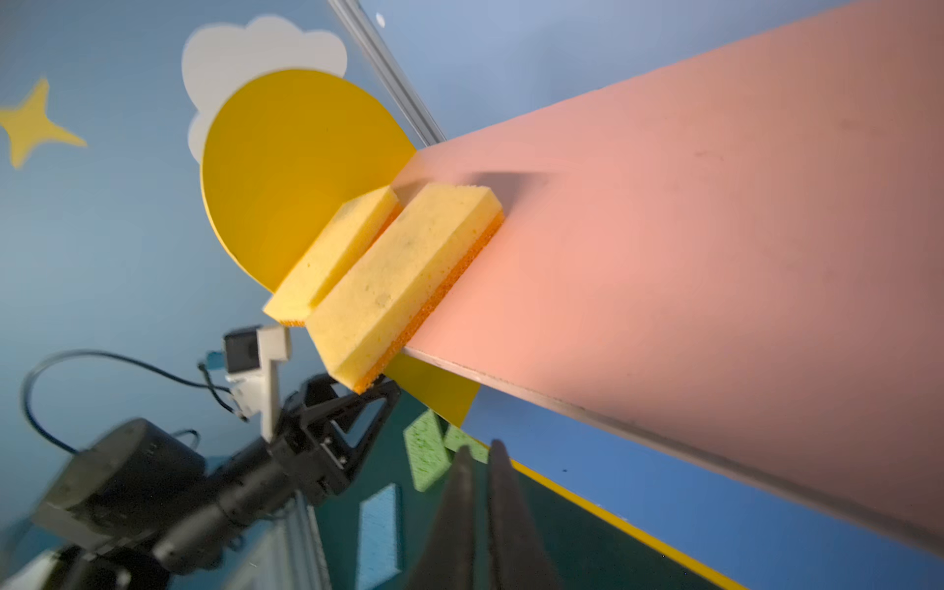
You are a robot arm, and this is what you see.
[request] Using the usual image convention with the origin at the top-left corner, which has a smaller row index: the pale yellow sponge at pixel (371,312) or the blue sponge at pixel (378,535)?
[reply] The pale yellow sponge.
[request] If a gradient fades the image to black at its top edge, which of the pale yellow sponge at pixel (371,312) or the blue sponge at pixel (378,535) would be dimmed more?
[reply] The pale yellow sponge.
